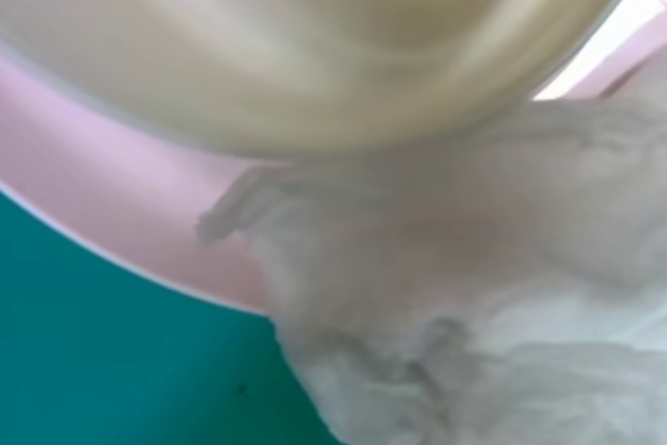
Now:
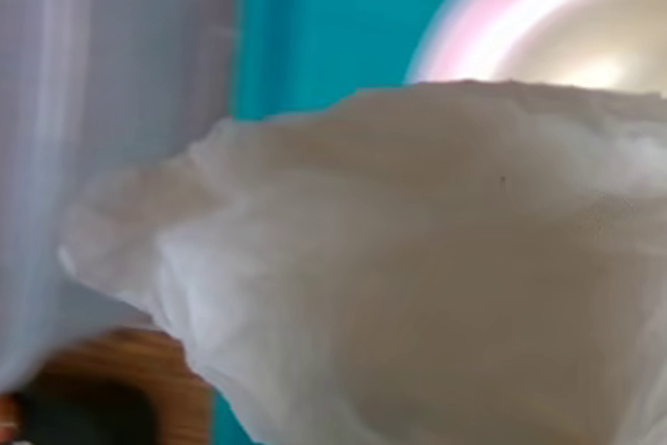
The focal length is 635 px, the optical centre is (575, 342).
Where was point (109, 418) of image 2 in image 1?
out of view
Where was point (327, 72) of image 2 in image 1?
out of view
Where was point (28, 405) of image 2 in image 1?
out of view
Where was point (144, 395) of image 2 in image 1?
out of view
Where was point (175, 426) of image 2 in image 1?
out of view
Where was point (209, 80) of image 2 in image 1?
out of view
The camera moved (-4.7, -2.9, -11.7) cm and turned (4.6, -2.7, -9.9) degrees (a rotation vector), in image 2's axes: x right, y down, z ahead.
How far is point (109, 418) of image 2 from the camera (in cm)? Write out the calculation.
In image 1: out of view, so can't triangulate
Depth ≈ 26.3 cm
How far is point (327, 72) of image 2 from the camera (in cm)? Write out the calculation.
In image 1: out of view, so can't triangulate
Depth ≈ 24.2 cm
